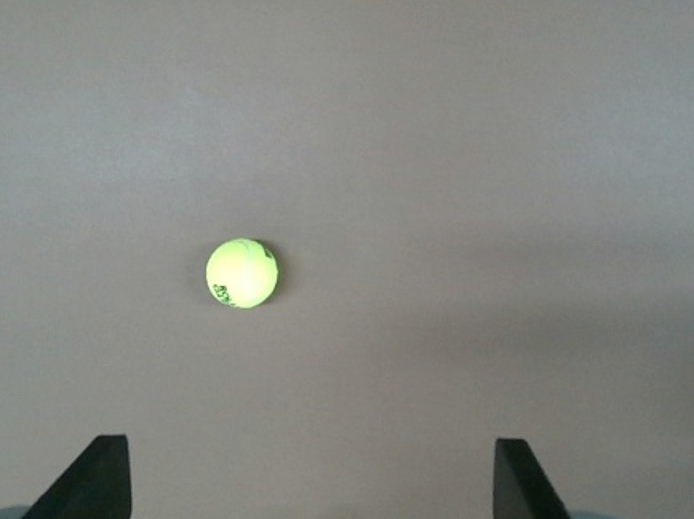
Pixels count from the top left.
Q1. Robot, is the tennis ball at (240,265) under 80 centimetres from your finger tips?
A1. yes

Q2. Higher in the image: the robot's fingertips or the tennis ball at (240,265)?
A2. the tennis ball at (240,265)

